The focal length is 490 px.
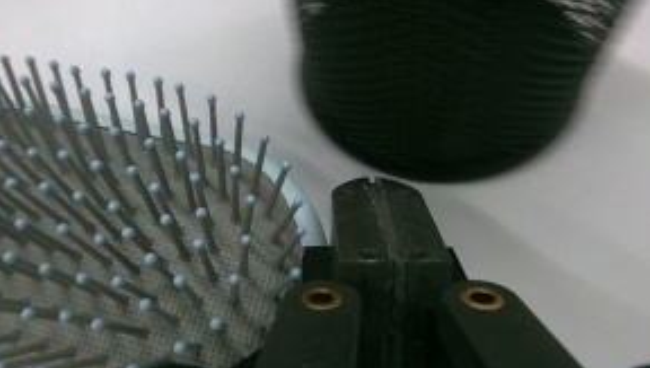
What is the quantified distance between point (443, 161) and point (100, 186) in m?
0.081

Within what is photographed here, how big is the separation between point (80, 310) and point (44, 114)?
0.050m

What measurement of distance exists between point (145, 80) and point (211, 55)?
0.022 m

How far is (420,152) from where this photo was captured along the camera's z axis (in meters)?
0.119

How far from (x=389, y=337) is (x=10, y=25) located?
0.178 meters

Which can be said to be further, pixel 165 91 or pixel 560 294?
pixel 165 91

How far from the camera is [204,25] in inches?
6.54

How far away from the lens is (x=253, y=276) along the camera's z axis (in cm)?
10.0

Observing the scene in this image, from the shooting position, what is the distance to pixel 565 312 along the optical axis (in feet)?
0.349

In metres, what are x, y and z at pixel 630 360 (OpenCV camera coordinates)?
(0.063, 0.036, 0.100)

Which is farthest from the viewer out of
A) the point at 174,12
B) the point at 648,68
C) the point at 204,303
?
the point at 174,12

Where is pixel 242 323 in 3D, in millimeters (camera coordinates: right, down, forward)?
(-16, 27, 95)

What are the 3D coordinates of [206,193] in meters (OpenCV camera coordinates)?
(-0.027, 0.002, 0.112)

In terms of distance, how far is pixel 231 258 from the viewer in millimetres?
102

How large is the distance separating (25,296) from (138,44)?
0.095 metres

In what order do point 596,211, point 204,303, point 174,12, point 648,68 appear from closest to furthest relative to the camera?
1. point 204,303
2. point 596,211
3. point 648,68
4. point 174,12

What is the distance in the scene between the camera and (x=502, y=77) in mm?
99

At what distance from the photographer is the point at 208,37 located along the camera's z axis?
163 millimetres

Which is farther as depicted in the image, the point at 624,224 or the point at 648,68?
the point at 648,68

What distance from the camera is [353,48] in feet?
0.346

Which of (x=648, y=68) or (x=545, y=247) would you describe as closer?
(x=545, y=247)

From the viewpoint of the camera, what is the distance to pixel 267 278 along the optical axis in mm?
99
